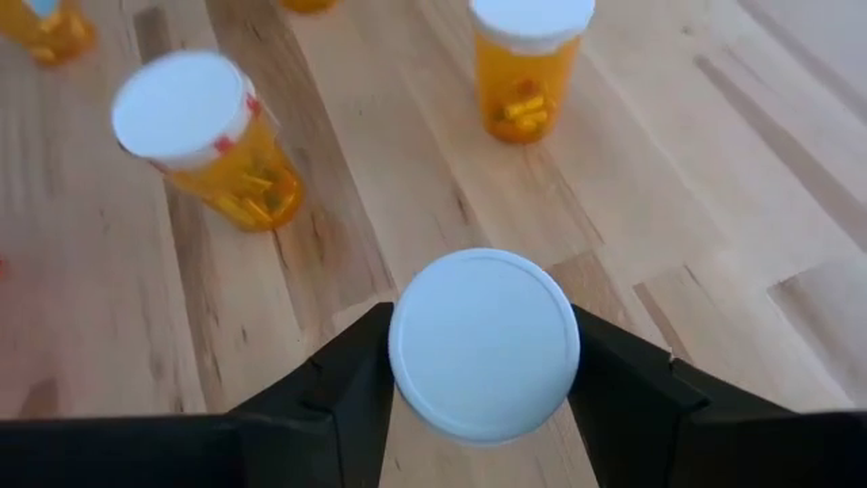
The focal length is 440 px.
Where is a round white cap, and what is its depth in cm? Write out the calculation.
Position in the image: (182, 109)
Opposite edges: (137, 155), (231, 61)
Size in pixels = √((231 - 137)² + (155 - 61)²) = 133 px
Real size ≈ 4.5 cm
Depth = focal length · real size / size in pixels = 440 · 4.5 / 133 = 14.9 cm
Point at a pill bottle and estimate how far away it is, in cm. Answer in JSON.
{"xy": [46, 25], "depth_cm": 23.7}
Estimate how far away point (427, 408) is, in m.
0.076
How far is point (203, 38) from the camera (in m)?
0.253
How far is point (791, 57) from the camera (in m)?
0.215
